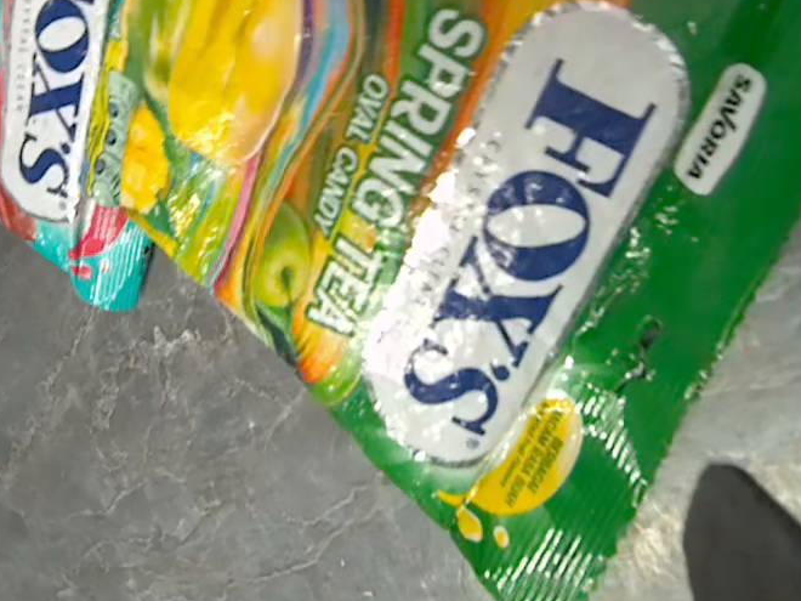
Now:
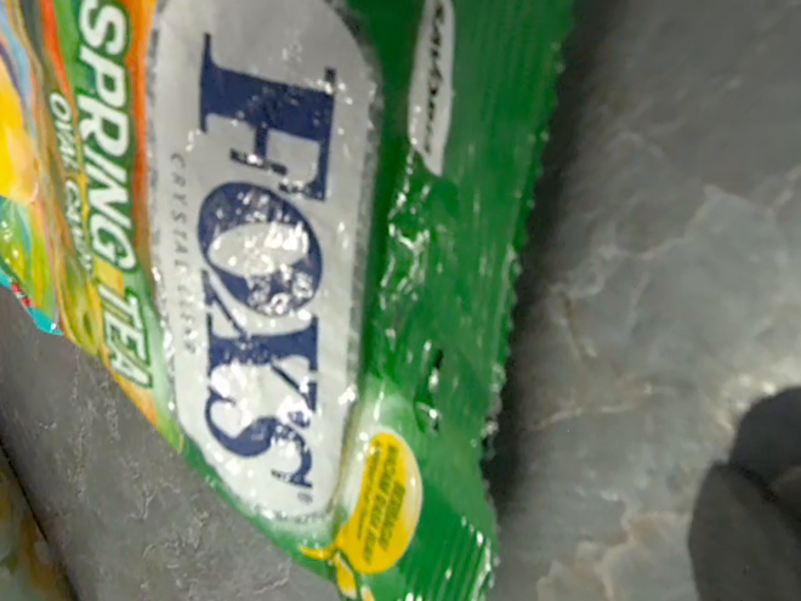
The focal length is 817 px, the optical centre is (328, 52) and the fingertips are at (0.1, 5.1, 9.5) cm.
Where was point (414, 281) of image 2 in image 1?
[639, 273]
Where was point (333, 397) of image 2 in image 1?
[536, 358]
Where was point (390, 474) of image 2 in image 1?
[551, 430]
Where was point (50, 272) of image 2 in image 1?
[234, 229]
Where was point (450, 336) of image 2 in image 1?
[674, 317]
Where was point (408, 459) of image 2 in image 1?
[573, 419]
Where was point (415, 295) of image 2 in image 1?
[638, 284]
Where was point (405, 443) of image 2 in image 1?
[576, 406]
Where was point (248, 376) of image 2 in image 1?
[470, 331]
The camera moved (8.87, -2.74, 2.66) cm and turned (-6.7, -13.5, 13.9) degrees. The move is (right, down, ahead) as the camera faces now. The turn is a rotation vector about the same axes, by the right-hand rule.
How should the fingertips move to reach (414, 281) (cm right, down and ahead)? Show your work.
Match in image 1: (639, 273)
Lens distortion: small
Without the rotation = (639, 273) rotated by (6.7, 13.5, -13.9) degrees = (915, 82)
Shift in x = 915 - 414 = 501 px
Pixels from centre = 915 - 328 = 587 px
Depth = (focal length · move right - pixels from centre · move ahead) / shift = (817 · 8.87 - 587 · 2.66) / 501 = (7246.79 - 1561.42) / 501 = 5685.37 / 501 = 11.3 cm
Right of the camera ≈ 1.2 cm
Down from the camera ≈ 3.0 cm
From the fingertips = (right, down, depth) - fingertips = (1.2, 3.0, 11.3) - (0.1, 5.1, 9.5) = (1.1, -2.1, 1.8) cm
Between the fingers? no
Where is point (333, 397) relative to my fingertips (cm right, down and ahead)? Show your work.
Match in image 1: (536, 358)
Lens distortion: small
Without the rotation = (536, 358) rotated by (6.7, 13.5, -13.9) degrees = (809, 193)
Shift in x = 809 - 333 = 476 px
Pixels from centre = 809 - 328 = 481 px
Depth = (focal length · move right - pixels from centre · move ahead) / shift = (817 · 8.87 - 481 · 2.66) / 476 = (7246.79 - 1279.46) / 476 = 5967.33 / 476 = 12.5 cm
Right of the camera ≈ 0.1 cm
Down from the camera ≈ 4.9 cm
From the fingertips = (right, down, depth) - fingertips = (0.1, 4.9, 12.5) - (0.1, 5.1, 9.5) = (0.0, -0.2, 3.0) cm
Between the fingers? no
